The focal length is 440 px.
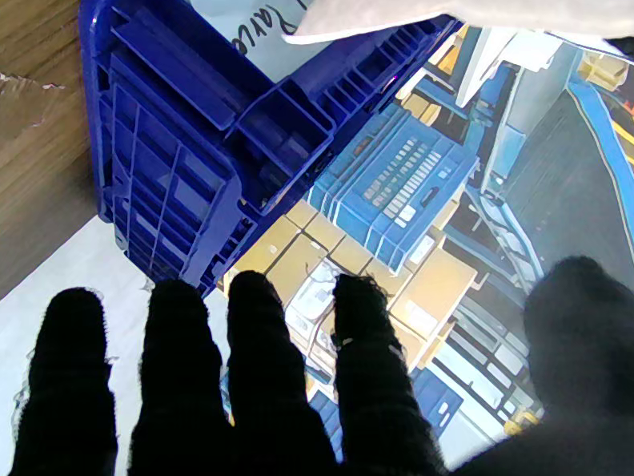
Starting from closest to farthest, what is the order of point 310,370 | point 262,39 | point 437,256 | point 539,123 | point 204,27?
point 204,27 → point 262,39 → point 310,370 → point 437,256 → point 539,123

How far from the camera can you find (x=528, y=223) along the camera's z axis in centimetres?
59.7

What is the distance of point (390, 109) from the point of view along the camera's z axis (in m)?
0.62

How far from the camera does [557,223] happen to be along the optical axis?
60.3 centimetres

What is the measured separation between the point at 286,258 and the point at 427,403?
0.23 metres

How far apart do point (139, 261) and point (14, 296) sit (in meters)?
0.16

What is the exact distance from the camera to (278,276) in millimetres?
526

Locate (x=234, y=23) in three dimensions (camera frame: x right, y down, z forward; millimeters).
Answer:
(-45, -118, 233)

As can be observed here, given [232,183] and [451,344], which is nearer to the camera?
[232,183]

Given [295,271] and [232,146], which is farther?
[295,271]

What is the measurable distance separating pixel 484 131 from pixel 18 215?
1.875ft

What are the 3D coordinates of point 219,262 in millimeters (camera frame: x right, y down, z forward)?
(-70, 17, 307)

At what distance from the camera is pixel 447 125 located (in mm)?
623

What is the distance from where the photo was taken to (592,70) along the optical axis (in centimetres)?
68.5

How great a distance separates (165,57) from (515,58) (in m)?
0.62

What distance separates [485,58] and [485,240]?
0.916ft

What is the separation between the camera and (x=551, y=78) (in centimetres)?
67.0

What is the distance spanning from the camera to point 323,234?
0.55m

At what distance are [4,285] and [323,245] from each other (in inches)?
13.82

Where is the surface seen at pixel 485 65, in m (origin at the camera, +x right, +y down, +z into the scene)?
(0.240, -0.250, 0.662)

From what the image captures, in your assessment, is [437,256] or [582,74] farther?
[582,74]

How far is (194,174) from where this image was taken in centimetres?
23.1

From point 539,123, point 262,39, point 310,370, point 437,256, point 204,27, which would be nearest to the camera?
point 204,27
